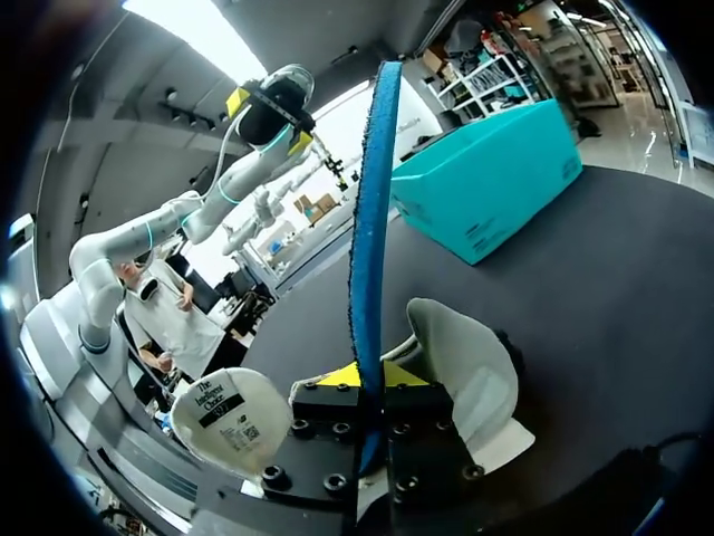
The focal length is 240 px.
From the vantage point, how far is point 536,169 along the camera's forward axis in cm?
25.4

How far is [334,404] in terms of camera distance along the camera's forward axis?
2.82 inches

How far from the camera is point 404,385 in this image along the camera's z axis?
8.6 centimetres

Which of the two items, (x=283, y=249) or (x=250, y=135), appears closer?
(x=250, y=135)

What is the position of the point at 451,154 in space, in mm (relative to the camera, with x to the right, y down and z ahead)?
(211, -330, 562)

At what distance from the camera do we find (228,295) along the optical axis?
4697mm

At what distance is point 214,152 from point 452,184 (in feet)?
17.47

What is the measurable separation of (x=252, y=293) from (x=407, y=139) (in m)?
4.07

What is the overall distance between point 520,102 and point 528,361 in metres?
3.47

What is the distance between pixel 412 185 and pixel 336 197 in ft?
14.05

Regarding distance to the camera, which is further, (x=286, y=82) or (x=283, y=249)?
(x=283, y=249)

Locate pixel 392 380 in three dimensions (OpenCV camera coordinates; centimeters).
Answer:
(0.7, 4.4, 9.2)

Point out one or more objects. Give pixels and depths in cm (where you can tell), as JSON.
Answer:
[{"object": "insole", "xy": [372, 212], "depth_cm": 7.5}, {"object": "shoe", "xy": [469, 374]}]

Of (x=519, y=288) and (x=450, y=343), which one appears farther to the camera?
(x=519, y=288)

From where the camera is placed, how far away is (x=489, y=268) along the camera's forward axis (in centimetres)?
27.5

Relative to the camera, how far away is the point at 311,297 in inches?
25.73

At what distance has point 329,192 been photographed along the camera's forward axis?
425.3cm

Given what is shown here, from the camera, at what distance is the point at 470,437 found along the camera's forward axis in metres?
0.10
